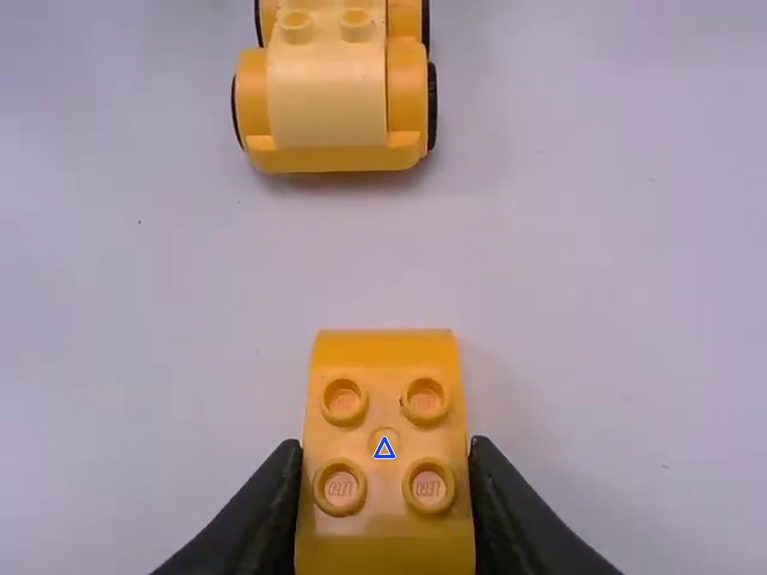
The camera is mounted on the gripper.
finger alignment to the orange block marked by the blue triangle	Left: 0.0 inches; up: 0.3 inches
